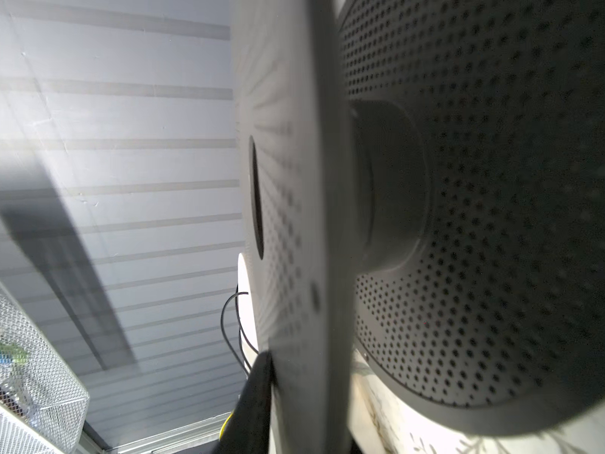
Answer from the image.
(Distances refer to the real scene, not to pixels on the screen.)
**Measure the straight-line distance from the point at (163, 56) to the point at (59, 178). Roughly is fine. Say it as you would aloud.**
Eighteen centimetres

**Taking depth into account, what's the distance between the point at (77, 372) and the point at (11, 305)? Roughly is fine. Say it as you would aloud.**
Twenty-seven centimetres

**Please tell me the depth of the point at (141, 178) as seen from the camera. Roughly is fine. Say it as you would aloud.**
Thirty-one centimetres

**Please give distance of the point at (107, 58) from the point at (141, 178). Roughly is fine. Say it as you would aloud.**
Twelve centimetres

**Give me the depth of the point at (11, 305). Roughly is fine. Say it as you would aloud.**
Thirty-one centimetres

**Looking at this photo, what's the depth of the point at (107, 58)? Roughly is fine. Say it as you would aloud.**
Twenty-four centimetres

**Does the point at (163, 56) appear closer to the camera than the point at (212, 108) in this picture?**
Yes

